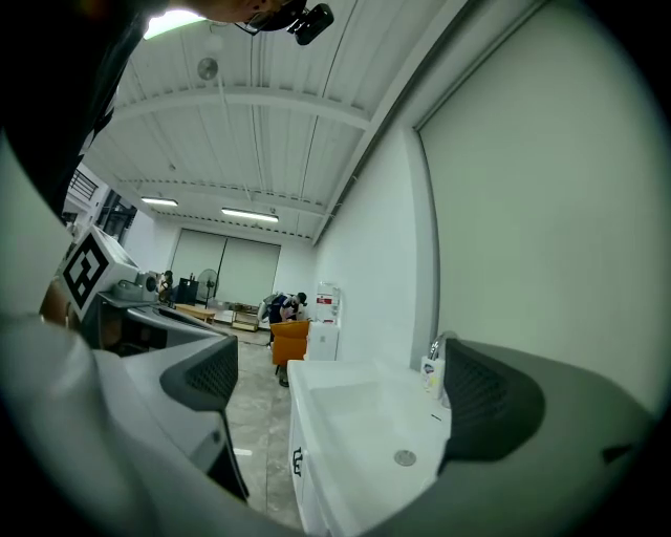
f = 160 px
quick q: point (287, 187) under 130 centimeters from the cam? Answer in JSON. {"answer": false}
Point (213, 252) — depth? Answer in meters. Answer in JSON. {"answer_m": 3.793}
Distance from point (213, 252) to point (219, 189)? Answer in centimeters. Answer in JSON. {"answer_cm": 218.5}
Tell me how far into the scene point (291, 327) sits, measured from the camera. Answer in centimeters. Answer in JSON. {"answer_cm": 188.9}
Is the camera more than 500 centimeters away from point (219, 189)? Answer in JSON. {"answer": false}
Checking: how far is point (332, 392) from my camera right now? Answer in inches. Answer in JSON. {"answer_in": 19.4}
